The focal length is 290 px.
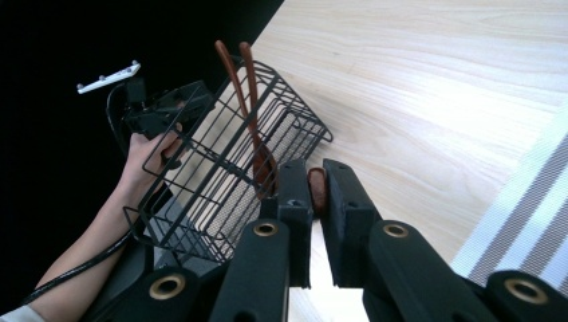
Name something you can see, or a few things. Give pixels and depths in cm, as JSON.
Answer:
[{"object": "brown handle", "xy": [318, 192], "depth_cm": 9.9}]

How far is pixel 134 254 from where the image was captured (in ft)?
1.509

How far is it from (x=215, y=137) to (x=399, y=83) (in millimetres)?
328

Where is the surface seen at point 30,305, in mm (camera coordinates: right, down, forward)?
(-367, 209, 420)

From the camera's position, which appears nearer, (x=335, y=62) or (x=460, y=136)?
(x=460, y=136)

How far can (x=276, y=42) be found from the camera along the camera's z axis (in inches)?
21.67

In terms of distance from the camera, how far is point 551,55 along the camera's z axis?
0.265 m

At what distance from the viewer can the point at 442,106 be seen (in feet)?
1.002

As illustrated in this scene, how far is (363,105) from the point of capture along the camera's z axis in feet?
1.204

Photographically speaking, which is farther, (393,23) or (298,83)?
(298,83)

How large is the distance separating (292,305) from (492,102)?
0.936 feet

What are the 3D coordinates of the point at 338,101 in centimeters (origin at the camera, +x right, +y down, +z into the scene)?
(7.4, -8.1, 39.5)

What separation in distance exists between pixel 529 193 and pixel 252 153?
33.0cm

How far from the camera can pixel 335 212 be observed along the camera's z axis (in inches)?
3.36

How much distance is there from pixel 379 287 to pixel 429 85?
1.041ft

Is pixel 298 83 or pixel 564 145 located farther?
pixel 298 83

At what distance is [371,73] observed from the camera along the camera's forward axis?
0.382 m

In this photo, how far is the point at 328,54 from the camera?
0.447 m
